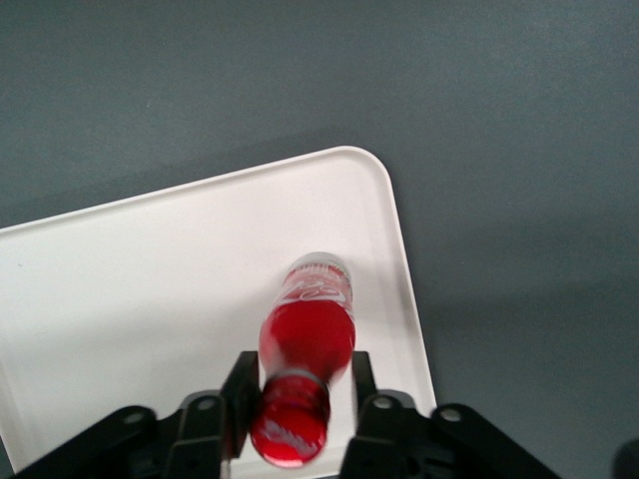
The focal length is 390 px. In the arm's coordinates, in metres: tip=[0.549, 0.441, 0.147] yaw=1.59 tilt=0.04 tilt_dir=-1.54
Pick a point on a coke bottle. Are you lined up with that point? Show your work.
Coke bottle: at (305, 344)
Where the gripper would land: (300, 371)
Error right in the image ~ 0.002 m
Error up in the image ~ 0.008 m
Image right, in the arm's axes = (cos(yaw), sin(yaw)) = (cos(1.59), sin(1.59)) = (-0.019, 1.000)
Image up, in the arm's axes = (-sin(yaw), cos(yaw)) = (-1.000, -0.019)
Move = error right * image right + error up * image up = 0.002 * (-0.019, 1.000) + 0.008 * (-1.000, -0.019) = (-0.008, 0.002) m
Goal = tip + move = (0.549, 0.441) + (-0.008, 0.002) = (0.541, 0.443) m
Distance to move = sqrt((-0.008)**2 + 0.002**2) = 0.008 m
Lined up (within 0.02 m)? 0.008 < 0.02, so yes
